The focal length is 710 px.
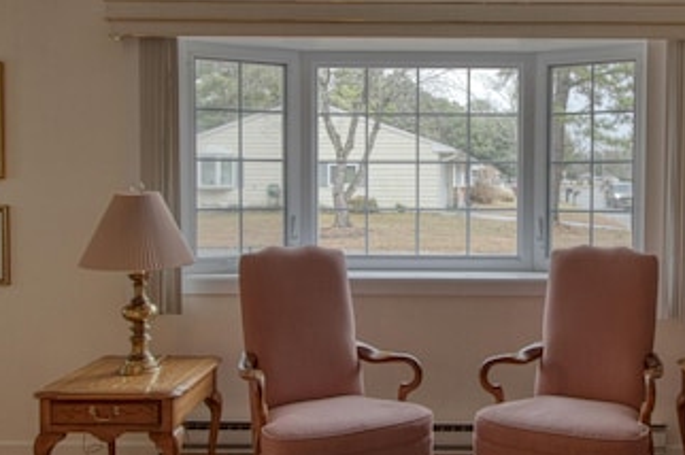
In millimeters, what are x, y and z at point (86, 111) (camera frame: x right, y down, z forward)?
(-1203, -564, 3672)

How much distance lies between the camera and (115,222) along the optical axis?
121 inches

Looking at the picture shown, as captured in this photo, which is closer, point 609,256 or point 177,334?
point 609,256

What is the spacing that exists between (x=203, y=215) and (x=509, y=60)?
1.83 m

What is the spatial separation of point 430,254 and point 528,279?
651 mm

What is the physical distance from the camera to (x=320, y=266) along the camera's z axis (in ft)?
10.5

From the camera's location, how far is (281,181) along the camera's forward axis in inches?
156

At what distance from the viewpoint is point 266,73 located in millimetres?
3923

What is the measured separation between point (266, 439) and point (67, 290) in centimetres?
157

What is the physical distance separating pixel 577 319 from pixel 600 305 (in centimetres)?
12

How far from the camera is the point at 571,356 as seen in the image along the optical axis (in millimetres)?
2974

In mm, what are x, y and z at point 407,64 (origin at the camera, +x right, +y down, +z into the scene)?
(367, -902, 3898)

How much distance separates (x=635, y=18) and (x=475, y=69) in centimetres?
97

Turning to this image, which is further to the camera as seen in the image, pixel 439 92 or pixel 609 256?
pixel 439 92

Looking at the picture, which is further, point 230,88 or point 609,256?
point 230,88

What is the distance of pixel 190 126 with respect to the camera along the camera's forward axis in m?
3.79

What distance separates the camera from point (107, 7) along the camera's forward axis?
11.5 feet

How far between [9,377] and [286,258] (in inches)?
63.7

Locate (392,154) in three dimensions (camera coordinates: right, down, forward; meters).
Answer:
(0.29, -0.41, 3.96)

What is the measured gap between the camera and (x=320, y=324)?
3.14 m

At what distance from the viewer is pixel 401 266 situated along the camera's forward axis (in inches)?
154
